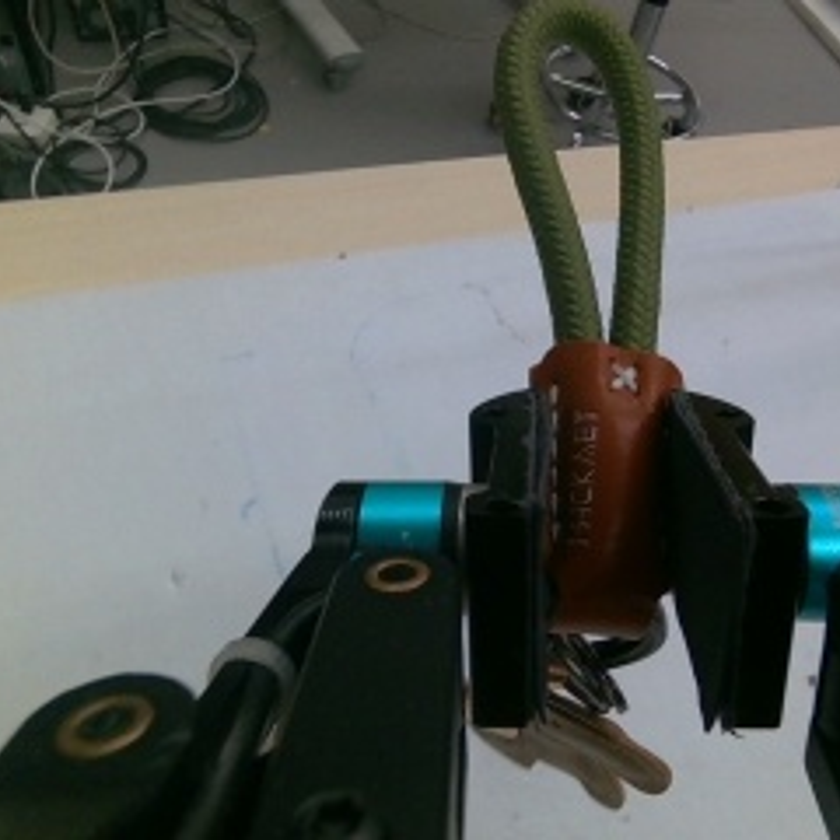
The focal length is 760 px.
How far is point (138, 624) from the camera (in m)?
0.24
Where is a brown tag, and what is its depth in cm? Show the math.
Position in the image: (607, 383)
Edges: (607, 344), (607, 635)
Apparent size = 635 - 344 = 291 px
Actual size: about 4.2 cm
Depth = focal length * actual size / apparent size = 760 * 4.2 / 291 = 11.0 cm
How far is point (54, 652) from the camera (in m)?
0.23
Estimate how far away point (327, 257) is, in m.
0.35
